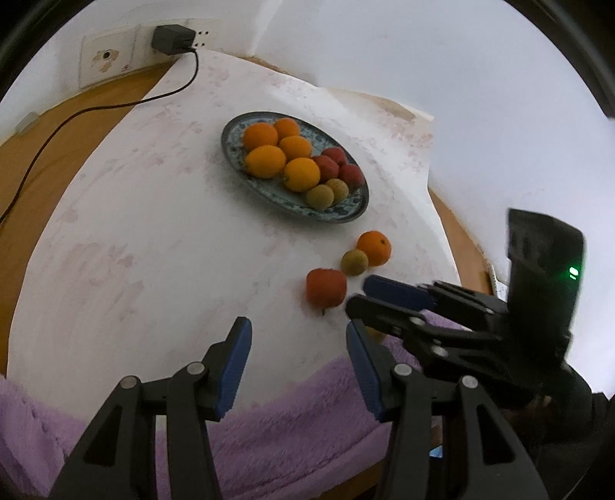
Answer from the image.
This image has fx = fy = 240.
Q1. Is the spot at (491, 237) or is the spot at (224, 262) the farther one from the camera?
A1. the spot at (491, 237)

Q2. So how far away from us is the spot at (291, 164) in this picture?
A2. 20.2 cm

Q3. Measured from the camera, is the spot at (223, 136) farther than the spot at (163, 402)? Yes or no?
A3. yes

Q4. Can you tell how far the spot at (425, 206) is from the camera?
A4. 38.5 cm

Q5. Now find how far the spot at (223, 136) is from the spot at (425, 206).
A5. 36.3 cm

